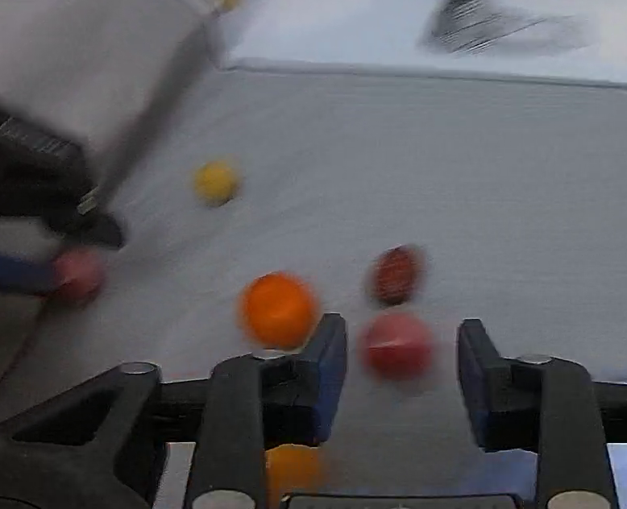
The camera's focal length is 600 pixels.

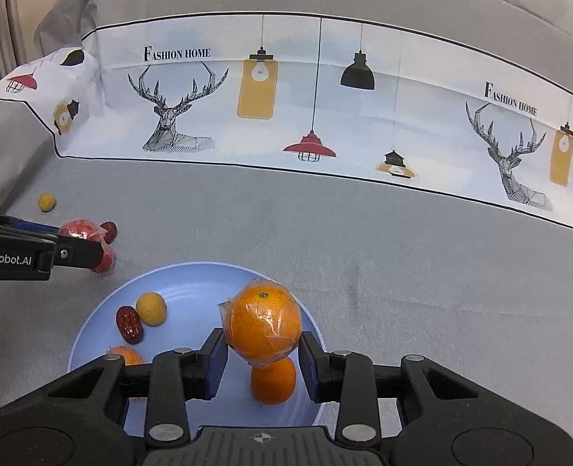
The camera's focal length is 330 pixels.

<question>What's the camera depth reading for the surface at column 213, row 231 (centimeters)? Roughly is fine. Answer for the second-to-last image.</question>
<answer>It's roughly 36 cm from the lens.</answer>
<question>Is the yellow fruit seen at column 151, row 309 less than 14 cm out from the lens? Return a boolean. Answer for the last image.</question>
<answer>false</answer>
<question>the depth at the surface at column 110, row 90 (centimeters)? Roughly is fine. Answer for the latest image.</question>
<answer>Close to 54 cm.</answer>
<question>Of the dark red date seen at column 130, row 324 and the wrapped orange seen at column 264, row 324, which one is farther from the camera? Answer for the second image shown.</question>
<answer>The dark red date.</answer>
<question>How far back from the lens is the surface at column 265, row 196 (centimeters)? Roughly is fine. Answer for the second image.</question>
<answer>Roughly 41 cm from the viewpoint.</answer>
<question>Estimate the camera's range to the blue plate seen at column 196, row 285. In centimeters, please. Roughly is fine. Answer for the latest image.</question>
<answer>29 cm from the camera.</answer>
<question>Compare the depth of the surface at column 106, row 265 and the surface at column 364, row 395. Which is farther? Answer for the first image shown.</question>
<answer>That would be the surface at column 106, row 265.</answer>
